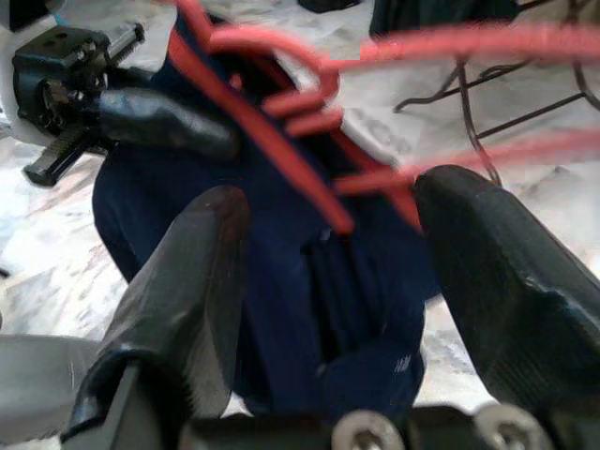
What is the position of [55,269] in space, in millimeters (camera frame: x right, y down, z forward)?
(-662, 130, 1019)

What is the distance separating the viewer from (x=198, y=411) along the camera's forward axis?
8.2 centimetres

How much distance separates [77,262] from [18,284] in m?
0.16

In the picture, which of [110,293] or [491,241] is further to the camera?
[110,293]

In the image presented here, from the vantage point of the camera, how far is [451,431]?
0.207ft

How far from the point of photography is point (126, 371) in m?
0.07

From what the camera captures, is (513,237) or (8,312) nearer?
(513,237)

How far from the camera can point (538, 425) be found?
0.06 meters

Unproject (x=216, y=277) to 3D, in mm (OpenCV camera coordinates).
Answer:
(-15, 10, 68)

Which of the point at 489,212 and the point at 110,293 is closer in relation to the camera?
the point at 489,212

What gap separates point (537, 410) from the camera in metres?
0.07

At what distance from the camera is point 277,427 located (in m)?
0.07

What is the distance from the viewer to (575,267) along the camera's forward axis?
6.1cm

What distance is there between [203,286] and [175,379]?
0.02 meters

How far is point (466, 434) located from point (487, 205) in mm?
41

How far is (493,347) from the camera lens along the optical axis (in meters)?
0.07

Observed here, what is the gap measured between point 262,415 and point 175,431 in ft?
0.08

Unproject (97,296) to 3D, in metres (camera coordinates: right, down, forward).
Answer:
(-0.528, 0.195, 0.978)

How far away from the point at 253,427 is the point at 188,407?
2.1 centimetres

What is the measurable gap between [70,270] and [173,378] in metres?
1.11

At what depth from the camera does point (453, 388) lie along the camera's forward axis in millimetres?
826
